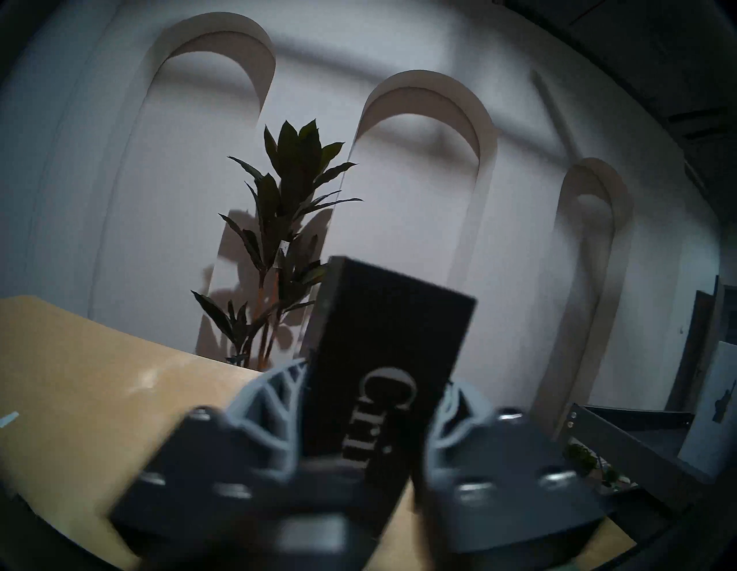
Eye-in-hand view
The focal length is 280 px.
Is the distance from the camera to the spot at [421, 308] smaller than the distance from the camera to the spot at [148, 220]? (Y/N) Y
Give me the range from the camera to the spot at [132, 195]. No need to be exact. 141 centimeters
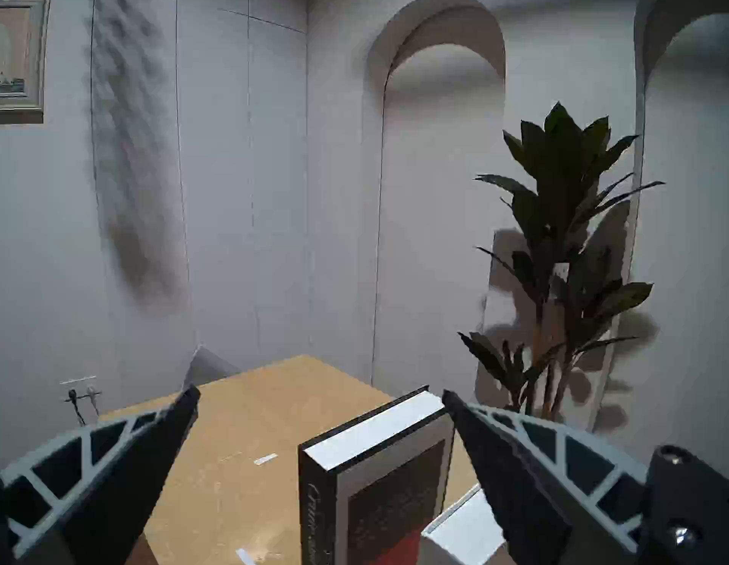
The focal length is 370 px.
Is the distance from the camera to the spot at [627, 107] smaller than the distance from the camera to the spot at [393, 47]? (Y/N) Y
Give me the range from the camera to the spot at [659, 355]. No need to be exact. 134 centimeters
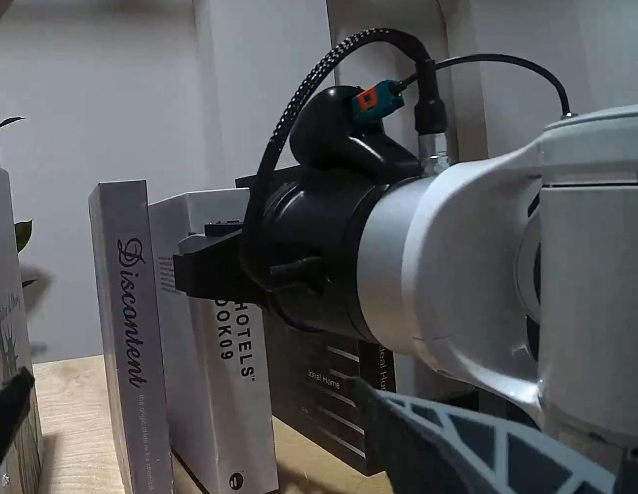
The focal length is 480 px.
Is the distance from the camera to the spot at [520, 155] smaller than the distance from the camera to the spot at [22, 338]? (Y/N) Y
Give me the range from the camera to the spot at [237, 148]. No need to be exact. 175 centimeters
